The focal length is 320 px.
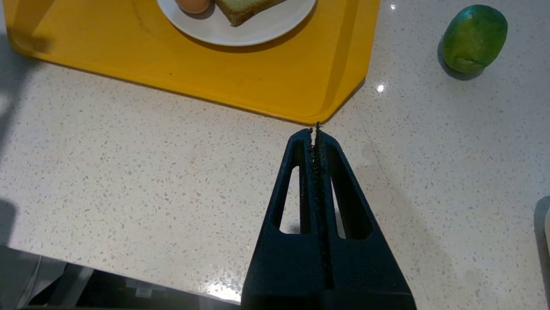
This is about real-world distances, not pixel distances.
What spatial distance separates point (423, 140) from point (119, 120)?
1.099ft

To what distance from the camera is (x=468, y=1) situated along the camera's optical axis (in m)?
0.404

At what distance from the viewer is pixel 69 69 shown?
0.366 m

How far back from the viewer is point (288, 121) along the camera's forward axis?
0.347 metres

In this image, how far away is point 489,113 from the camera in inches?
14.07

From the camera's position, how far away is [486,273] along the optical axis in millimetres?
300

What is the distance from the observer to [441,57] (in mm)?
377

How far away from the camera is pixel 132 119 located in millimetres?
346

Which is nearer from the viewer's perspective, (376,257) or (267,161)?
(376,257)

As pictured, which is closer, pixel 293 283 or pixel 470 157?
pixel 293 283

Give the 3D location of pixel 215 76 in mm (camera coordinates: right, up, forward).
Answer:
(-69, 91, 365)

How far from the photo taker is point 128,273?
0.961 ft

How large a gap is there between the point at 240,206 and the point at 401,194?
16.7cm

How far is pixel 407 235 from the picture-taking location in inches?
12.22

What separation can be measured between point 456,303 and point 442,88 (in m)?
0.233

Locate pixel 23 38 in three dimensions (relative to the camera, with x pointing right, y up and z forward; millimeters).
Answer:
(-292, 135, 370)

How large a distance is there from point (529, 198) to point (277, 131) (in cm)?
27.9

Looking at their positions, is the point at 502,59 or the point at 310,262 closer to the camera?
the point at 310,262

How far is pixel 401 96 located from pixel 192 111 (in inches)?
9.37

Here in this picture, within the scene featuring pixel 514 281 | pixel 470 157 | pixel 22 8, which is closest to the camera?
pixel 514 281

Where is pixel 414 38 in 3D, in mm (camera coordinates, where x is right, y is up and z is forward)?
(172, 144, 384)

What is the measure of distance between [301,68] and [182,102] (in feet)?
0.464

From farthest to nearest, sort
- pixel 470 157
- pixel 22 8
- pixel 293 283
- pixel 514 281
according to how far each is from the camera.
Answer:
pixel 22 8 > pixel 470 157 > pixel 514 281 > pixel 293 283
